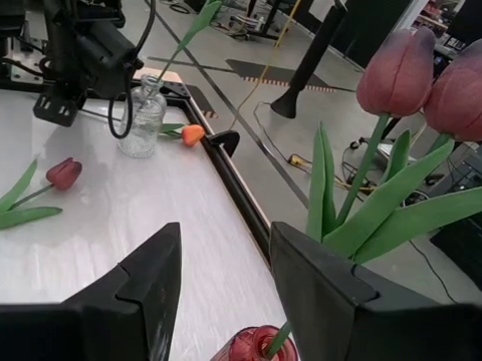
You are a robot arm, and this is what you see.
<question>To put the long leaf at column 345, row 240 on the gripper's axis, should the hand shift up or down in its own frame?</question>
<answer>down</answer>
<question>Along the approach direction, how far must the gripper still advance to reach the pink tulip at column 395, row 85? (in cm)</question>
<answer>6.9</answer>
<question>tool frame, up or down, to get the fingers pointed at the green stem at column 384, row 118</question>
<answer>up</answer>
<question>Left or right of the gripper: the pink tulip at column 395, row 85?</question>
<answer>right</answer>
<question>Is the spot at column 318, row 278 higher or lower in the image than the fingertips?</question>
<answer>lower</answer>
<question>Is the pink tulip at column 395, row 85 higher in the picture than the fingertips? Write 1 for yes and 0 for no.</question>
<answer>1</answer>
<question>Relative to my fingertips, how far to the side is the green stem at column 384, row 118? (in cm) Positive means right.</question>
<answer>8.9</answer>
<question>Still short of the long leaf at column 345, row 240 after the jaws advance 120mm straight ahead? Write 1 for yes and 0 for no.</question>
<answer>0</answer>
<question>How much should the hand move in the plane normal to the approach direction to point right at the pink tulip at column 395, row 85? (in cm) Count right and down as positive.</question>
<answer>(8.7, -4.5)</answer>
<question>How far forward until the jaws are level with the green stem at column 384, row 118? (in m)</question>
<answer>0.076</answer>
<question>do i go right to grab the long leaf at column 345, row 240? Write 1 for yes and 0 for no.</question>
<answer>1</answer>
